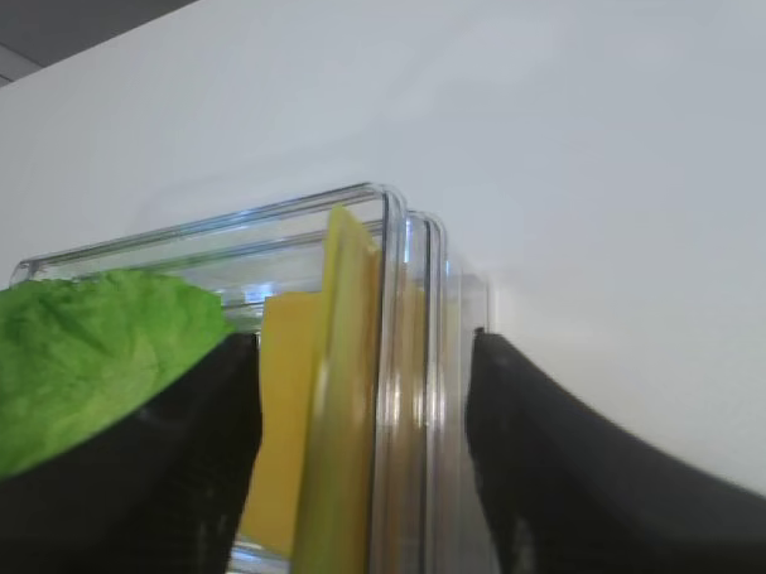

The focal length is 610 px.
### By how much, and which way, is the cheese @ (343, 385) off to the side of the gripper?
left by 0.4 cm

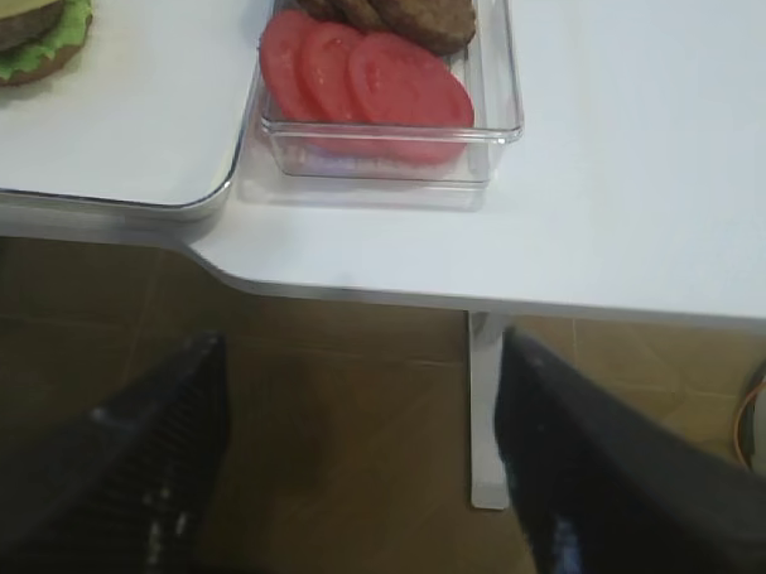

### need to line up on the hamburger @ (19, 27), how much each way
left by 19.0 cm / up by 5.7 cm

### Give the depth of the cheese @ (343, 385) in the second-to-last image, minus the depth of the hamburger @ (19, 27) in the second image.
-20.6 cm

